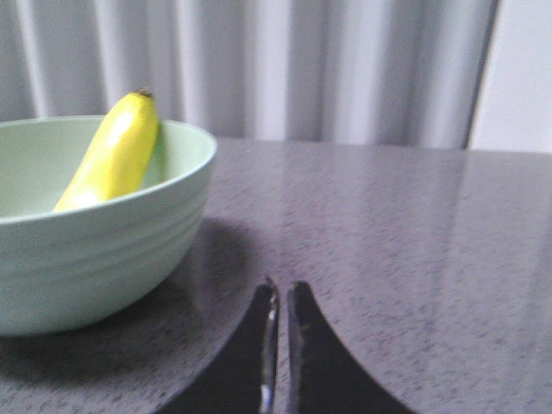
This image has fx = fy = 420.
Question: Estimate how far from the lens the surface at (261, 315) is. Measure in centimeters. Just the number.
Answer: 9.3

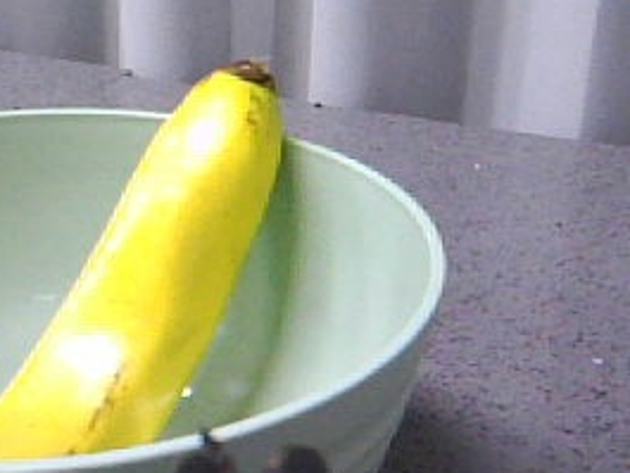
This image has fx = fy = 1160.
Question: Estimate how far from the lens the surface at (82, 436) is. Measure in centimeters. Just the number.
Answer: 29.4

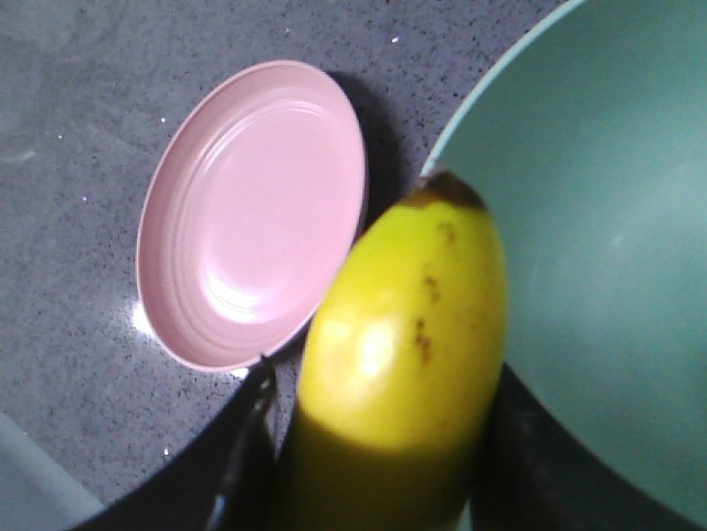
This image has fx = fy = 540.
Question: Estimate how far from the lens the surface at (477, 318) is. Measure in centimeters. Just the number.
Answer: 8.6

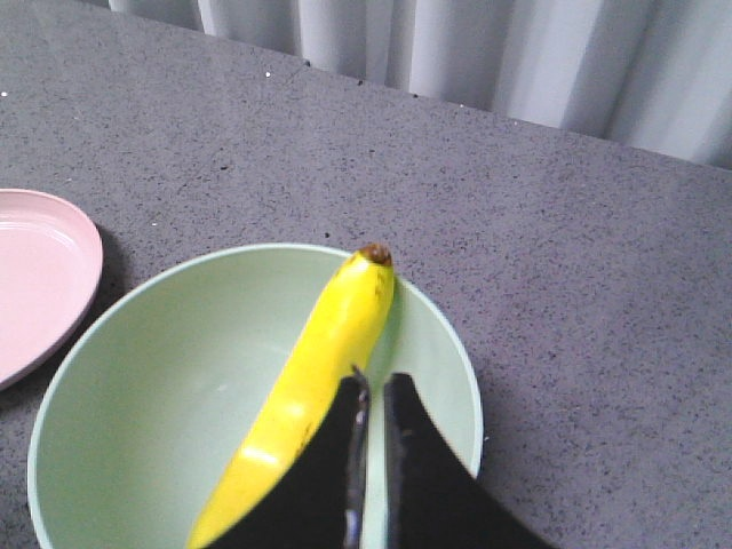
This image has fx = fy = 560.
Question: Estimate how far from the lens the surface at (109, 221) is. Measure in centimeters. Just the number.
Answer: 46.6

